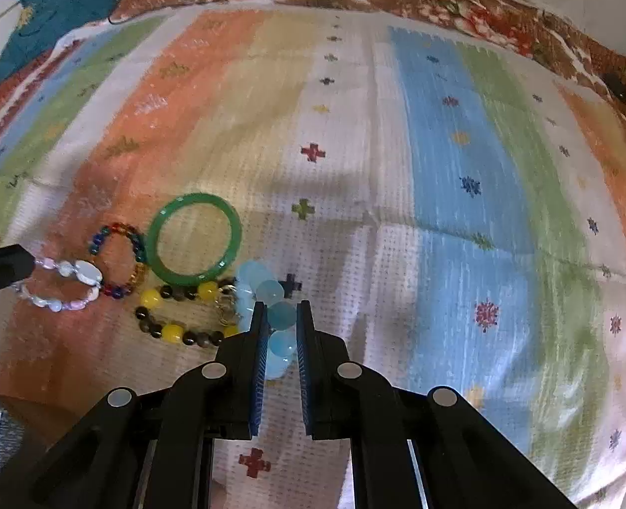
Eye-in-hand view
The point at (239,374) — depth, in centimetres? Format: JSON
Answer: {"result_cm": 7.4}
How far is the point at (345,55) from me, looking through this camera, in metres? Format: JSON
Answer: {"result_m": 0.324}
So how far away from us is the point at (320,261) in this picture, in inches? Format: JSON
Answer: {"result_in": 8.0}
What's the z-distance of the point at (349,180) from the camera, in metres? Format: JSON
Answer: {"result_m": 0.232}
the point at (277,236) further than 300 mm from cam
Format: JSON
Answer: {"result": false}
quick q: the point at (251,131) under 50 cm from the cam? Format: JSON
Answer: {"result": true}
